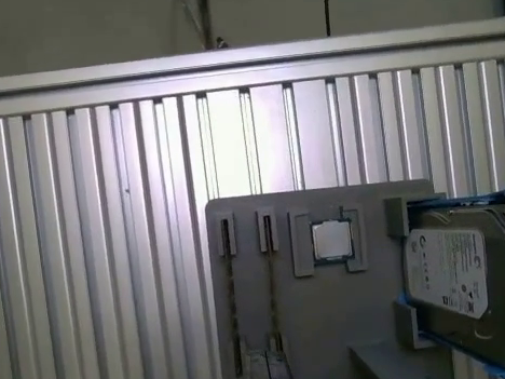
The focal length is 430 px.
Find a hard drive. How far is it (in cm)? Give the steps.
Pixel: (477, 278)
Edge pixels: (478, 197), (480, 359)
Span in pixels = √((480 - 478)² + (359 - 197)²) = 162 px
Physical span ≈ 10.6 cm
Depth = focal length × physical span / span in pixels = 430 × 10.6 / 162 = 28.1 cm
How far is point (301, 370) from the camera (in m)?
0.382
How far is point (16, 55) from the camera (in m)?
1.154
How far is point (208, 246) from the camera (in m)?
0.381
